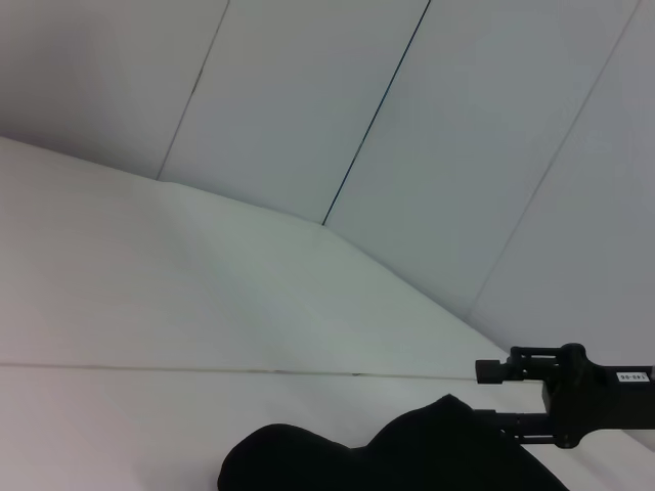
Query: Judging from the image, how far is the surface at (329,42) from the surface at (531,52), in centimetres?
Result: 33.8 centimeters
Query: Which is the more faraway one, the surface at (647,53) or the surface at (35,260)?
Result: The surface at (647,53)
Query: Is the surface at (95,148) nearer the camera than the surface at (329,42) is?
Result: Yes
